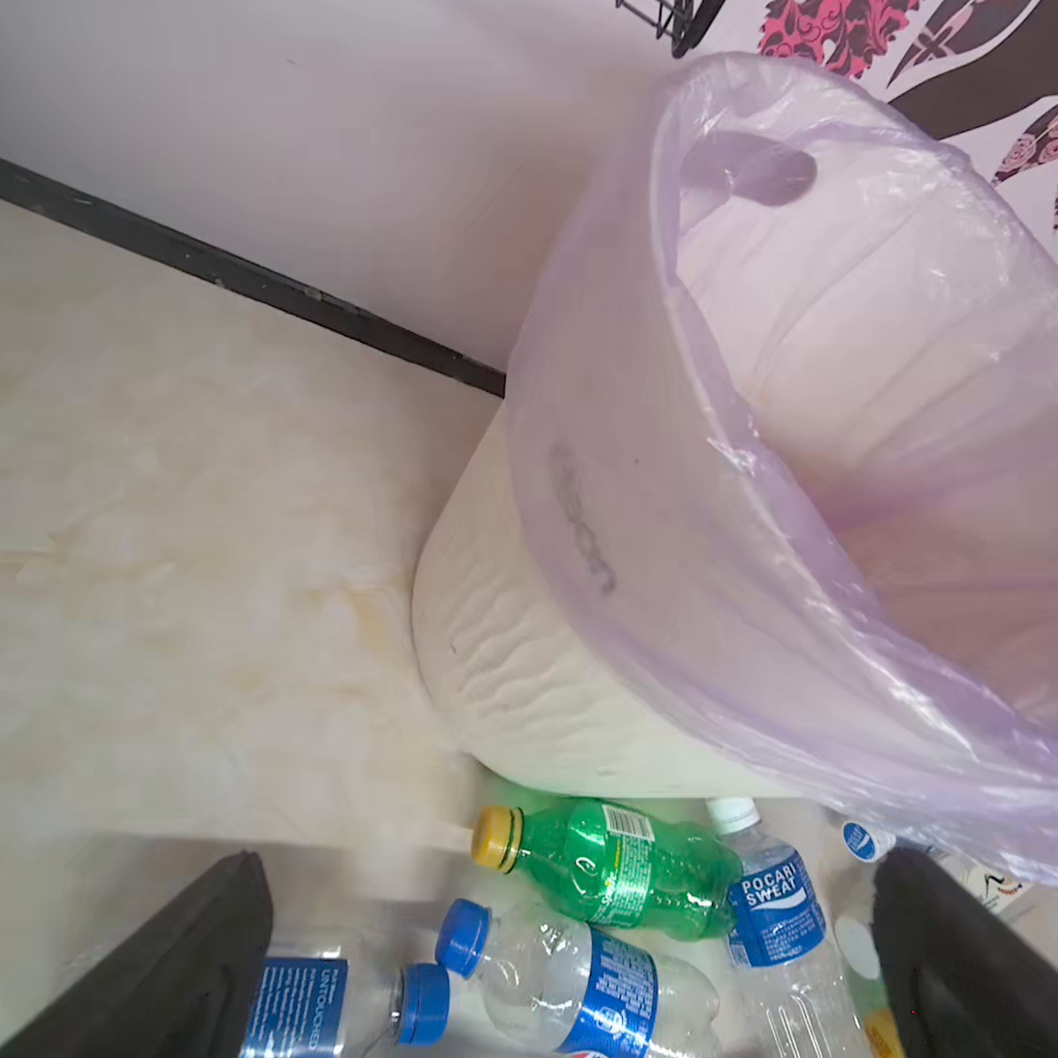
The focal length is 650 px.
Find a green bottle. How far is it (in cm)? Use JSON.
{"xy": [623, 870], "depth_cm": 35.4}
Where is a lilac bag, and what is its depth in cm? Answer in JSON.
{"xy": [835, 425], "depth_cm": 36.7}
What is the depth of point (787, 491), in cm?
15.6
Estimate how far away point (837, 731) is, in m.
0.170
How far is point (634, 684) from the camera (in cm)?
20.8
